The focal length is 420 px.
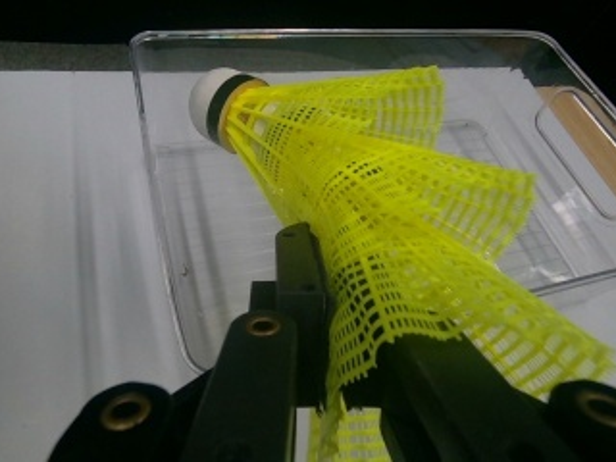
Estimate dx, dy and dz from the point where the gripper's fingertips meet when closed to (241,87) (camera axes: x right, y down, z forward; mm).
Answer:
(-25, -57, 27)

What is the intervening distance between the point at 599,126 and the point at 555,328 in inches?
9.86

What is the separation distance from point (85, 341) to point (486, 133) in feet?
1.014

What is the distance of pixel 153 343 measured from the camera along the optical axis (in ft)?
0.625

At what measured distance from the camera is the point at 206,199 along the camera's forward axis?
0.237 meters

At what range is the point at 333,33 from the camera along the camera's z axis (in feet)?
0.717

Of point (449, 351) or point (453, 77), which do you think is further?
point (453, 77)

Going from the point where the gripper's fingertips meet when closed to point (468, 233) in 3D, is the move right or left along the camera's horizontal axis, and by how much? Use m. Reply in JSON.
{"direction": "right", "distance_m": 0.042}

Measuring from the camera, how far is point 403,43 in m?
0.245

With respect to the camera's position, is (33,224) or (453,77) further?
(453,77)

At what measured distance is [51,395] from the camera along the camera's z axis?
0.553 ft

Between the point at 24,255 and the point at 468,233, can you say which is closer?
the point at 468,233

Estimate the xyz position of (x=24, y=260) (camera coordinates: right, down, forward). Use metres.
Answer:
(-0.138, 0.014, 0.193)

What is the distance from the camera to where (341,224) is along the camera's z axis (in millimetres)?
95

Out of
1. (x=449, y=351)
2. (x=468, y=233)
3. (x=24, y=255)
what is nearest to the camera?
(x=449, y=351)

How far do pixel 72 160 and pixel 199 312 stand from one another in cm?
11.6

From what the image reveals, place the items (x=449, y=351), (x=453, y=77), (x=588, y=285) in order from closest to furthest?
(x=449, y=351)
(x=588, y=285)
(x=453, y=77)

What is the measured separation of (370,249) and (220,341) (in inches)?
5.21

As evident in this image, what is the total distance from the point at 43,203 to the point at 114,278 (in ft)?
0.193

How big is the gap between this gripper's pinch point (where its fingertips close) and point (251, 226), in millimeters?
128

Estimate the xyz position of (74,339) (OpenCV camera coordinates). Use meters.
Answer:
(-0.106, 0.049, 0.182)

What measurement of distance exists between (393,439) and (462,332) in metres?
0.022

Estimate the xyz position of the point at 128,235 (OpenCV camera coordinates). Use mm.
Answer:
(-95, 3, 214)

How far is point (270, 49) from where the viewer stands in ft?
0.704

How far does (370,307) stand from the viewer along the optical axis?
0.254 feet

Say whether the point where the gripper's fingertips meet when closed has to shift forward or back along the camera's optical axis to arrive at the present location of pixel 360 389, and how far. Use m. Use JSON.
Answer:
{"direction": "back", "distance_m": 0.038}

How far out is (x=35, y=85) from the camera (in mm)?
247
